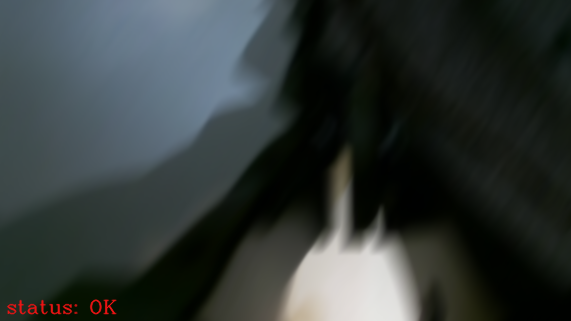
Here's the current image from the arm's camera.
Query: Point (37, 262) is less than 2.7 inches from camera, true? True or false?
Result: false
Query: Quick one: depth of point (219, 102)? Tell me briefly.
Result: Close to 4.1 inches.
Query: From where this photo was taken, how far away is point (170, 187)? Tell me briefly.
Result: Approximately 4.1 inches.
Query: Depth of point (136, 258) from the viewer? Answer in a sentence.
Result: Its depth is about 4.0 inches.
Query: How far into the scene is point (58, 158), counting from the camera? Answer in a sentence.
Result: I'd say 3.7 inches.
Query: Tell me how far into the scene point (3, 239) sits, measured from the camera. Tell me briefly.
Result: Estimated at 3.7 inches.
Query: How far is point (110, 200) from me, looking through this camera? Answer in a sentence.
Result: Its depth is about 3.9 inches.
